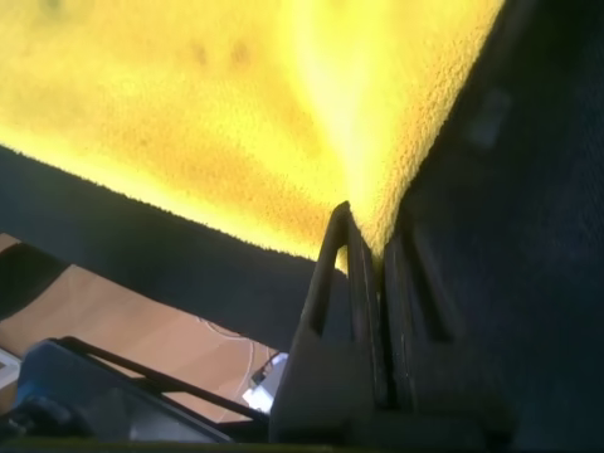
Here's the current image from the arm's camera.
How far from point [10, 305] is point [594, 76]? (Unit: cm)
121.7

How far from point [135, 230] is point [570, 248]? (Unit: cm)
28.5

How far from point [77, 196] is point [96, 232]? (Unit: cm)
3.0

